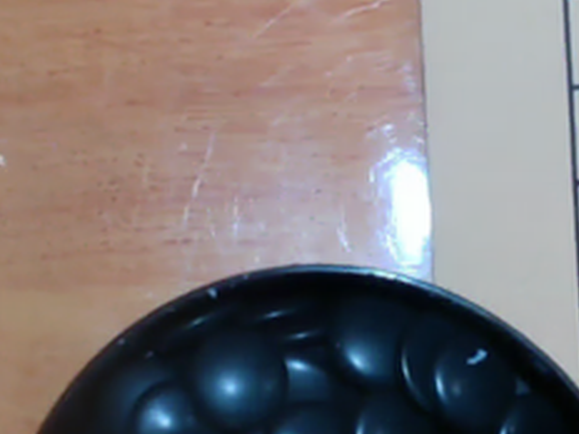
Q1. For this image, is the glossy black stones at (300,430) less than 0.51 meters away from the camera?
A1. Yes

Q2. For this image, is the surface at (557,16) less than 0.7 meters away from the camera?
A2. Yes

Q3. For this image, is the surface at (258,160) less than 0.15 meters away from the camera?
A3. No

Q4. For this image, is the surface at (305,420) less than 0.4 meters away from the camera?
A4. Yes

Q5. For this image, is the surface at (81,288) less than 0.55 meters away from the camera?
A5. Yes

